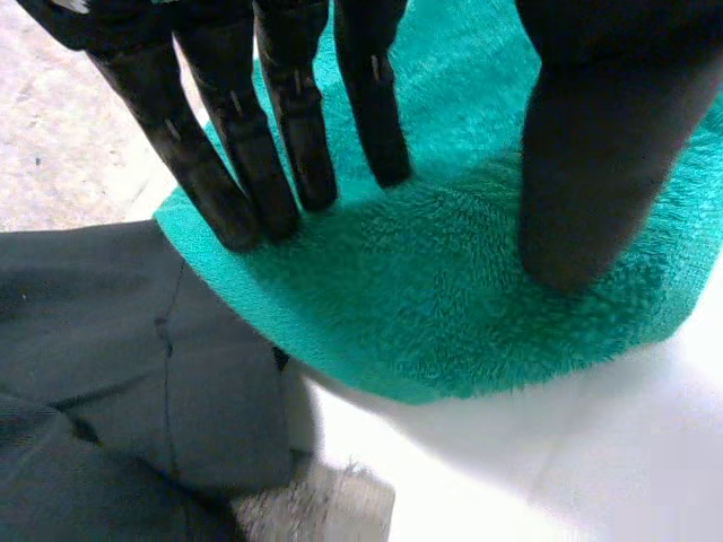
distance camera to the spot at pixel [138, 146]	0.52 meters
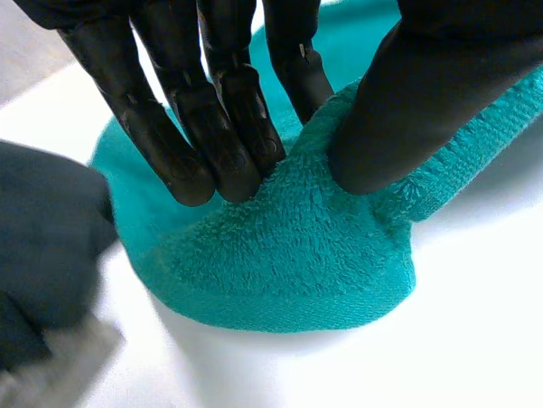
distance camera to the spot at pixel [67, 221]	0.26 meters
